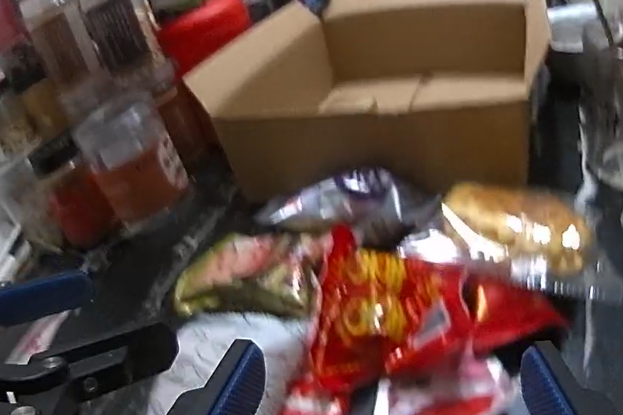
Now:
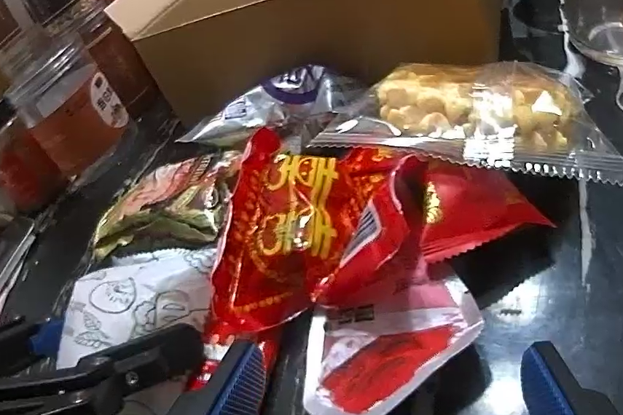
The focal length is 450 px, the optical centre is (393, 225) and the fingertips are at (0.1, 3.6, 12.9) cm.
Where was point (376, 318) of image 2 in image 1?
[432, 385]
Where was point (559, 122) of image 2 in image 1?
[579, 249]
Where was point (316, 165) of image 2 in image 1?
[389, 265]
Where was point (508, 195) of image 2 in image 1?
[537, 300]
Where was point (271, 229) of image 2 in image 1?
[355, 313]
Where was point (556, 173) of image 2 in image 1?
[574, 290]
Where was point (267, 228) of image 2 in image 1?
[352, 312]
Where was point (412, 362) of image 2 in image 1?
out of view
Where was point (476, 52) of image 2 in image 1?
[512, 172]
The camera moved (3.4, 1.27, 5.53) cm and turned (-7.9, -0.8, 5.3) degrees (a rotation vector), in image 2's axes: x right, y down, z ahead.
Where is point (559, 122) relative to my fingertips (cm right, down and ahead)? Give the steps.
Match in image 1: (579, 249)
Lens distortion: too large to triangulate
Estimated depth ≈ 15.4 cm
Right of the camera ≈ 6.1 cm
Down from the camera ≈ -3.8 cm
From the fingertips = (right, down, depth) - fingertips = (6.1, -3.8, 15.4) - (0.1, 3.6, 12.9) = (6.0, -7.4, 2.5) cm
Between the fingers? no
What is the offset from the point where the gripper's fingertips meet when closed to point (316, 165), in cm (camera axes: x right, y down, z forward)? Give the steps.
Match in image 1: (389, 265)
Lens distortion: small
Corrected for the turn = (389, 265) rotated by (7.9, 0.8, -5.3) degrees = (396, 203)
Disparity in x = 396 - 316 = 80 px
Pixels from centre = 396 - 393 = 3 px
Depth = (focal length · move right - pixels from centre · move ahead) / disparity = (450 · 3.4 - 3 · 5.53) / 80 = (1530 - 16.59) / 80 = 1513.41 / 80 = 18.9 cm
Right of the camera = (x - centre x) · depth / focal length = (316 - 393) · 18.9 / 450 = -3.2 cm
Down from the camera = (y - centre y) · depth / focal length = (165 - 225) · 18.9 / 450 = -2.5 cm
From the fingertips = (right, down, depth) - fingertips = (-3.2, -2.5, 18.9) - (0.1, 3.6, 12.9) = (-3.3, -6.1, 6.0) cm
Between the fingers? no
